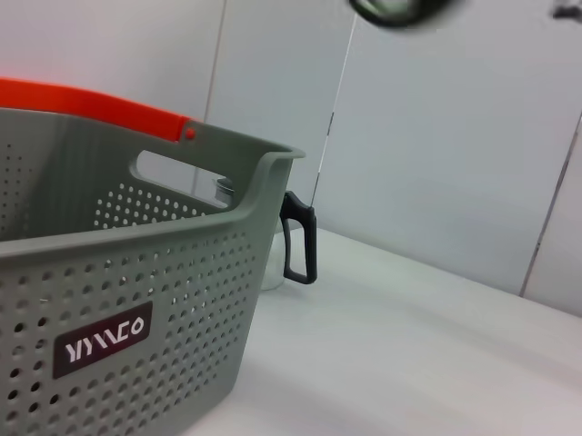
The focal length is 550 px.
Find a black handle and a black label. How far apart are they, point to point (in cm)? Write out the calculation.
Black handle: pixel (294, 209), depth ≈ 63.1 cm
Black label: pixel (82, 347), depth ≈ 25.4 cm
Gap in the image plane ≈ 12.5 cm
Depth gap = 63.1 - 25.4 = 37.7 cm
Straight-line distance = √(gap in the image plane² + depth gap²) = √(12.5² + 37.7²) = 39.7 cm
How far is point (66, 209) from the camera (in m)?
0.507
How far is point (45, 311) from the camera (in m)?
0.232
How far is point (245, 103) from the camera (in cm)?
74.0
